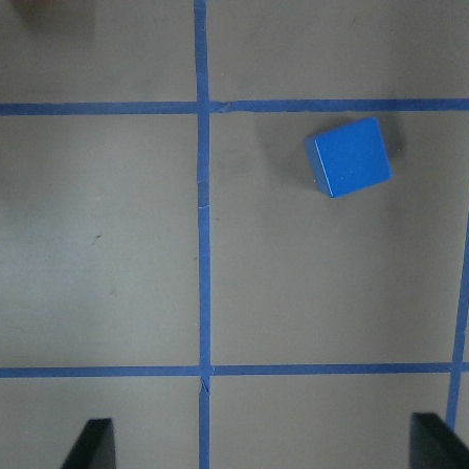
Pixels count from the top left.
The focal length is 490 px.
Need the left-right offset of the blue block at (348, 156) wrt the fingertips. Approximately 8.2 centimetres to the right.
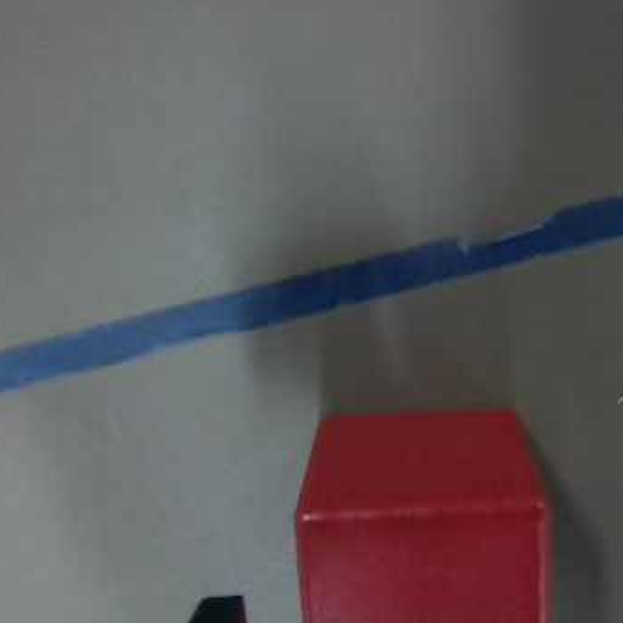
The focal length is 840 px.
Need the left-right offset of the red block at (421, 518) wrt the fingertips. Approximately 1.5 centimetres to the left.
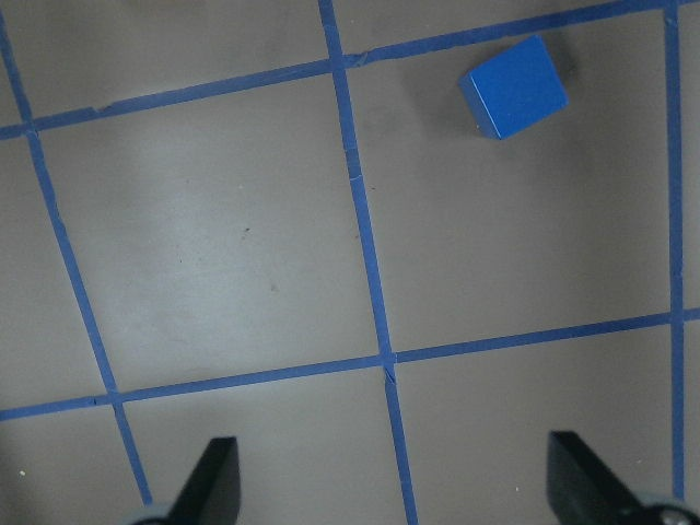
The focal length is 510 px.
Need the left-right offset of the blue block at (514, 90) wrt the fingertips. Approximately 9.1 centimetres to the right.
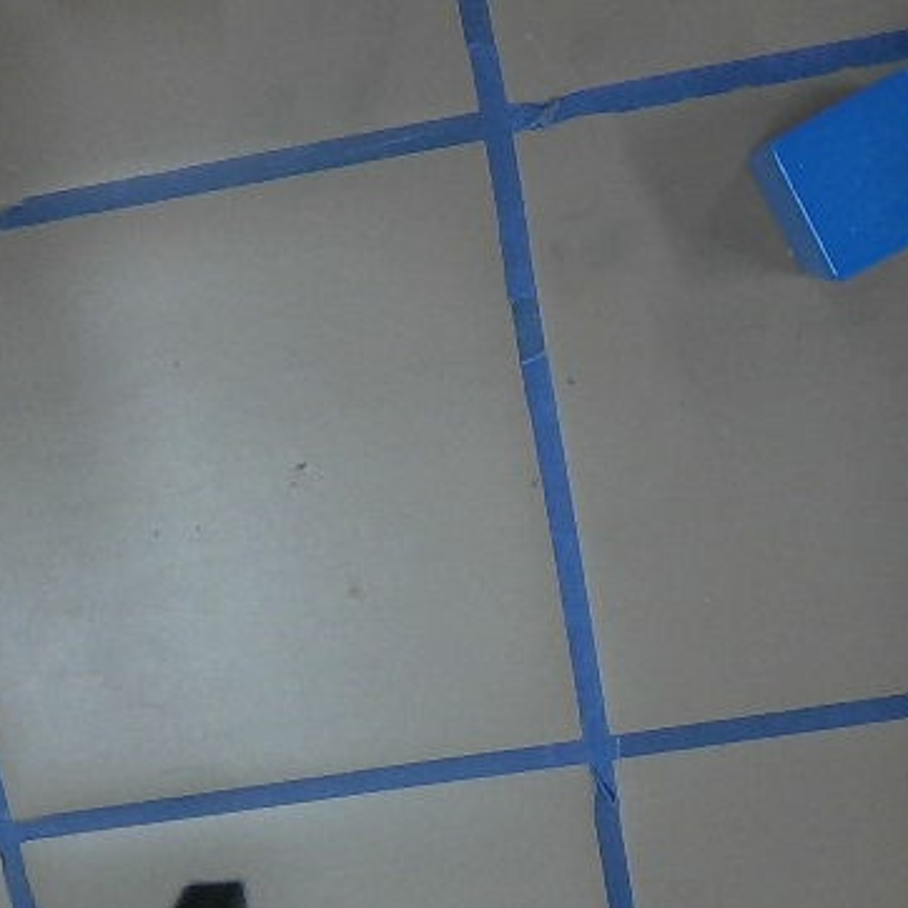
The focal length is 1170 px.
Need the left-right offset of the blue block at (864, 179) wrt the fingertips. Approximately 9.7 centimetres to the right.
